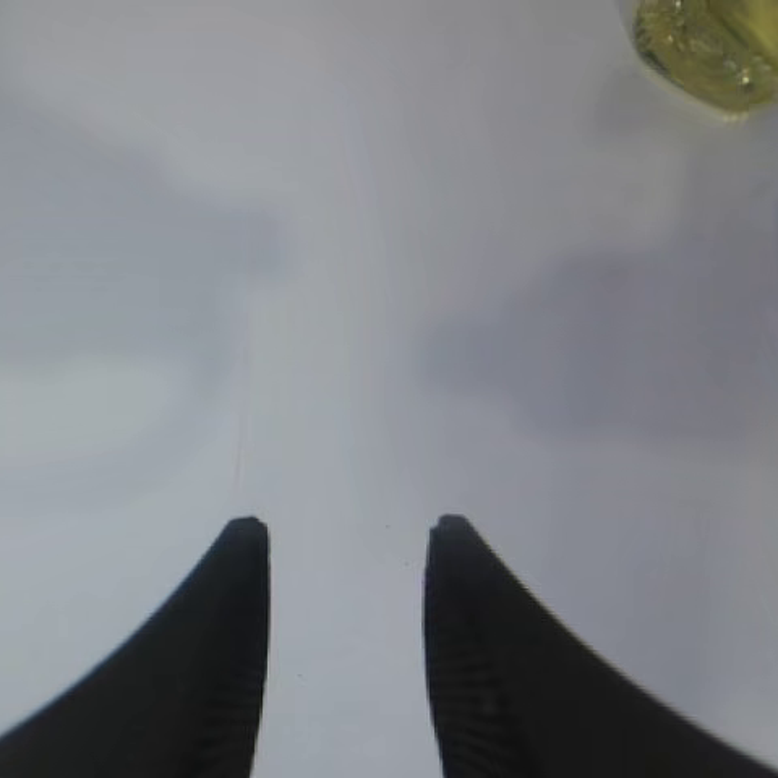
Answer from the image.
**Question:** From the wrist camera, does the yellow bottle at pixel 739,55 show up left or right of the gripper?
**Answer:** Right

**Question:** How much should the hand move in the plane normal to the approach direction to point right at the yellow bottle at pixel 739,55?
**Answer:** Right: 13.4 centimeters and up: 7.2 centimeters

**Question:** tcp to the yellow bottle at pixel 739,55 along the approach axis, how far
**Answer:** 19.3 centimeters

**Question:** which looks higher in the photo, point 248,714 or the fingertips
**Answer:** The fingertips

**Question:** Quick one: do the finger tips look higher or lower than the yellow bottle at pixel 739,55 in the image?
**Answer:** Lower

